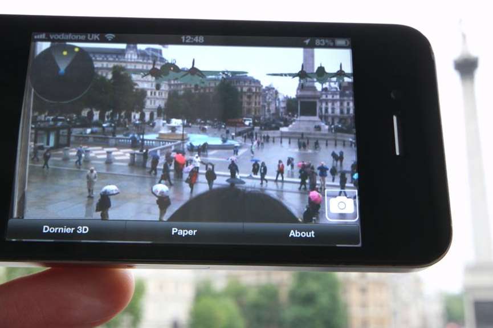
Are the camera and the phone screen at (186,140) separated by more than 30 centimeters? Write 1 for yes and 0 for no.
0
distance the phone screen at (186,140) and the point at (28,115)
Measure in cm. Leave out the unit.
3.4
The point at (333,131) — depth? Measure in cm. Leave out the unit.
13.0
